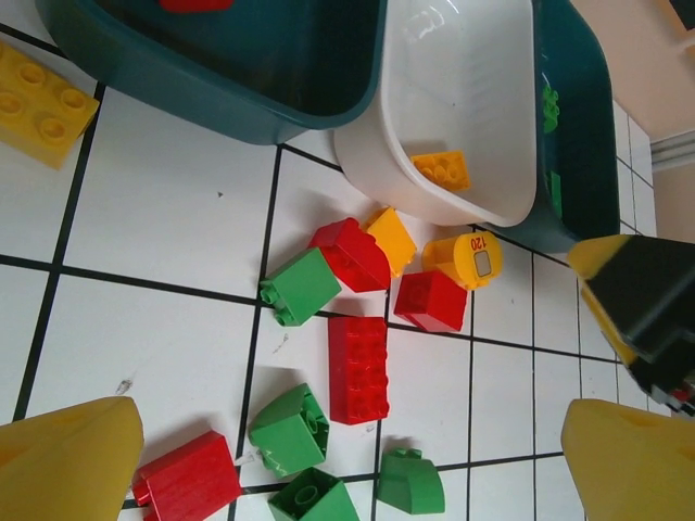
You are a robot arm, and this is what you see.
From this vantage point, how far off is the long red brick at <357, 367>?
Answer: 10.3 in.
Estimate depth: point <383, 142>.
Answer: 9.5 in.
Does point <295, 240> lie farther from the camera than point <161, 110>? Yes or no?
Answer: Yes.
What is the depth value of point <327, 169>?
Answer: 11.4 in.
For this image, determine the depth of point <401, 206>.
Answer: 11.9 in.
Point <413, 307> vs point <621, 433>: how much deeper into the scene is the first?
Answer: 8.8 in.
